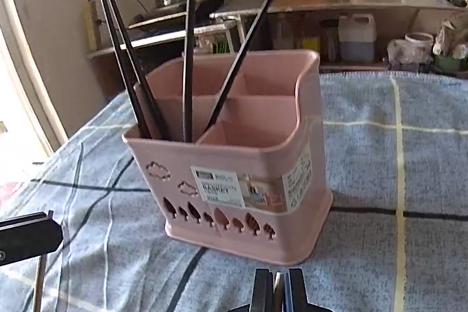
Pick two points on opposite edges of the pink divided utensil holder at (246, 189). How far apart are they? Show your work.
Real size: about 17.4 cm
Edges: (217, 54), (236, 254)
Size in pixels = sqrt((236 - 217)^2 + (254 - 54)^2) = 201 px
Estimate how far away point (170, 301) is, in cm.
26.2
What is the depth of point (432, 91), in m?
0.459
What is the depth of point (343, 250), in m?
0.274
